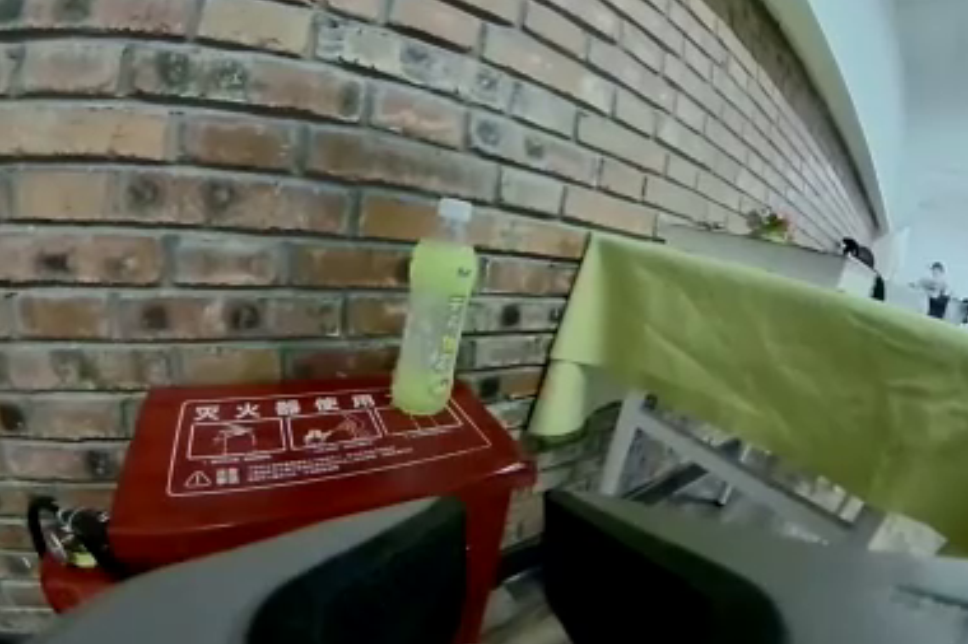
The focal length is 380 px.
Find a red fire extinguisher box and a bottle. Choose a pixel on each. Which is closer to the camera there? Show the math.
Red fire extinguisher box: at (222, 469), depth ≈ 25.5 cm
Bottle: at (444, 260), depth ≈ 34.6 cm
Depths: 25.5 < 34.6
Closer: red fire extinguisher box
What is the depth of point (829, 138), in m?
1.200
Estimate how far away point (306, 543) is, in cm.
7.6
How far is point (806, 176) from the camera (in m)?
1.106
